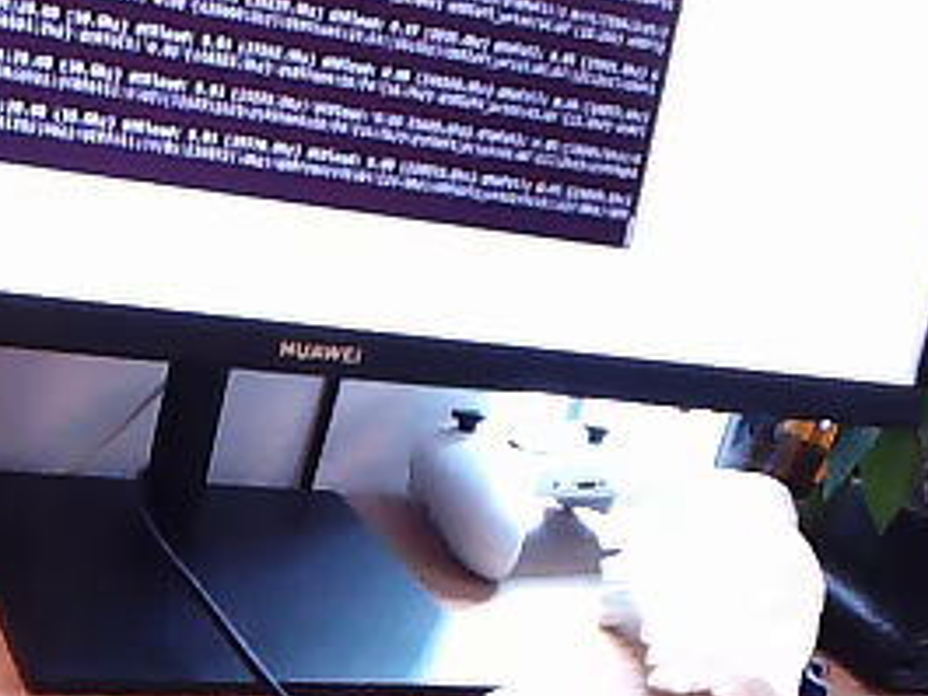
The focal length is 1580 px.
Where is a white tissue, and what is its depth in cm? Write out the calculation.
Location: (716, 578)
Opposite edges: (602, 613), (821, 583)
Size in pixels = √((821 − 602)² + (613 − 583)²) = 221 px
True size ≈ 9.2 cm
Distance = focal length × true size / size in pixels = 1580 × 9.2 / 221 = 65.8 cm
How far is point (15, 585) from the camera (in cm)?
59.0
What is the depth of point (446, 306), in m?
0.573
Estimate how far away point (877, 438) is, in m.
0.766
